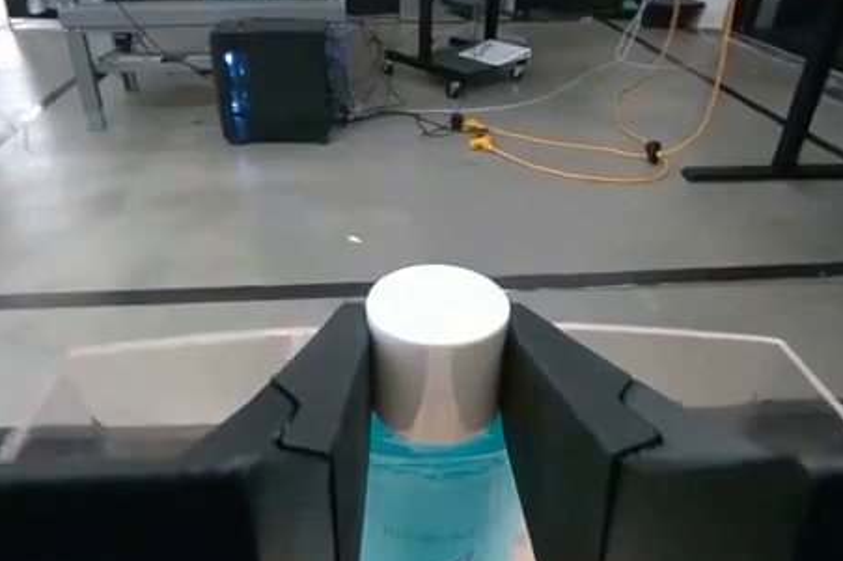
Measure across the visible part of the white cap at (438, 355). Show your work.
Physical size ≈ 2.9 cm
Edges: (438, 265), (438, 442)
Size in the image = 442 - 265 = 177 px
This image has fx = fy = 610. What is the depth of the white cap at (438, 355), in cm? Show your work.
Depth = focal length · physical size / size in the image = 610 · 2.9 / 177 = 10.0 cm
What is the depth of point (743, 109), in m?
3.035
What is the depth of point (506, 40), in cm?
384.2
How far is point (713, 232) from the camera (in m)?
2.004
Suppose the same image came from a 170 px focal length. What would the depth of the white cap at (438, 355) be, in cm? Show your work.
Depth = focal length · physical size / size in the image = 170 · 2.9 / 177 = 2.8 cm
